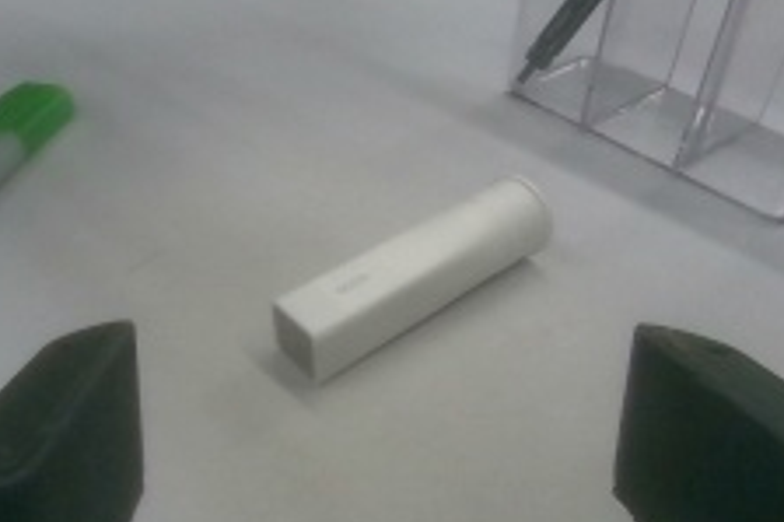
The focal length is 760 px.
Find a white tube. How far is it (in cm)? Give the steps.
Position in the image: (414, 275)
Opposite edges: (392, 238), (434, 315)
Size in pixels = sqrt((434 - 392)**2 + (315 - 238)**2) = 88 px
True size ~ 2.5 cm
Depth = focal length * true size / size in pixels = 760 * 2.5 / 88 = 21.6 cm
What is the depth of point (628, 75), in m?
0.273
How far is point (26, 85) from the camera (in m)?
0.307
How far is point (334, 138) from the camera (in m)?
0.301
